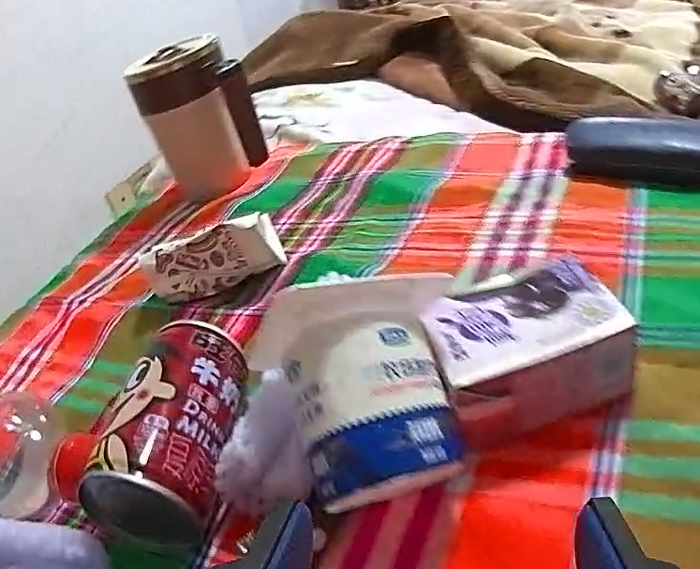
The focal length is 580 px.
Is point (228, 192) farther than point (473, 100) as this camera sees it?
No

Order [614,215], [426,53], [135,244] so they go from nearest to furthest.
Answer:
[614,215] → [135,244] → [426,53]

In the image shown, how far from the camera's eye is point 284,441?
192mm

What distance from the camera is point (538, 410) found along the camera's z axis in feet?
0.631

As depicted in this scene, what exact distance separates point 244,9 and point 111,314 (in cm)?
179.4

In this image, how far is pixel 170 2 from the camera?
1.548m

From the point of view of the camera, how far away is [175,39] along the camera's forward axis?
1586 mm

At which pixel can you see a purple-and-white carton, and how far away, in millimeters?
[537, 347], 184 millimeters

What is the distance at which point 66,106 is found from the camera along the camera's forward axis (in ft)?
4.222

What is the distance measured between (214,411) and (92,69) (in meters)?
1.433

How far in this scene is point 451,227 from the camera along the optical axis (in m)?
0.337

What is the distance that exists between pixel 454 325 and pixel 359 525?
3.08 inches

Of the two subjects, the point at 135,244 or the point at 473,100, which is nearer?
the point at 135,244

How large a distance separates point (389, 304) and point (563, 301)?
0.223ft

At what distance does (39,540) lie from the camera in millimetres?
182

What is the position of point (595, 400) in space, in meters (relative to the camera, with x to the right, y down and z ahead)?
(0.090, 0.042, 0.196)

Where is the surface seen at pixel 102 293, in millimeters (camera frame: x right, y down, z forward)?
(-182, 2, 397)

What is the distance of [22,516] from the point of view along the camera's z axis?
222 mm
